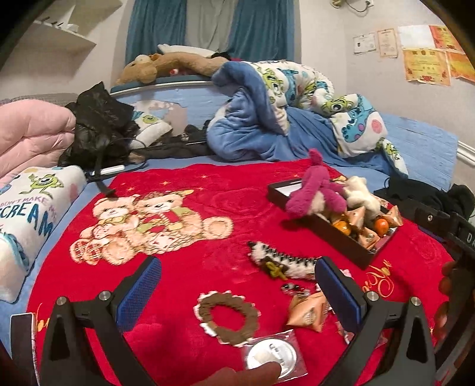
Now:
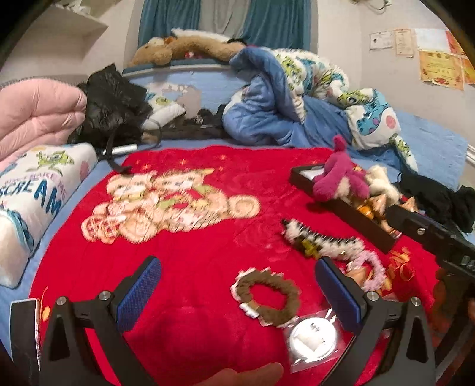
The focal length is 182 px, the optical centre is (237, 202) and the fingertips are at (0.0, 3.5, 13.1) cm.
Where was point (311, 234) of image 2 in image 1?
[277, 255]
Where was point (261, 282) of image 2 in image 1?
[222, 304]
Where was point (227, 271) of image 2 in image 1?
[192, 292]
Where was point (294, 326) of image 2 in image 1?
[252, 346]
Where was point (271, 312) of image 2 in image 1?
[228, 332]
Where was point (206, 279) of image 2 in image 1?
[173, 299]
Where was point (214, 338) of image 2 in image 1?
[176, 353]
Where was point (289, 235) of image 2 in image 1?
[255, 257]
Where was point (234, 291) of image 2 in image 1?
[196, 311]
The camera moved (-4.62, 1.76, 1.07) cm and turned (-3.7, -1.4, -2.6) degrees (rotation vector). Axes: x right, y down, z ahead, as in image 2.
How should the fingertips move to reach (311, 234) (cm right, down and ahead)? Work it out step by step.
In image 1: (277, 255)
Lens distortion: too large to triangulate
Estimated depth ≈ 24.8 cm
Right of the camera ≈ 10.7 cm
Down from the camera ≈ 4.6 cm
From the fingertips = (right, down, depth) - fingertips = (10.7, 4.6, 24.8) - (0.0, 3.5, 13.1) = (10.7, 1.1, 11.7) cm
If I closed now, would that point be between the fingertips? no
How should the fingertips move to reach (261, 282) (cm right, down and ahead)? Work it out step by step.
In image 1: (222, 304)
Lens distortion: too large to triangulate
Estimated depth ≈ 19.6 cm
Right of the camera ≈ 2.7 cm
Down from the camera ≈ 9.3 cm
From the fingertips = (right, down, depth) - fingertips = (2.7, 9.3, 19.6) - (0.0, 3.5, 13.1) = (2.7, 5.8, 6.5) cm
If I closed now, would that point be between the fingertips? no
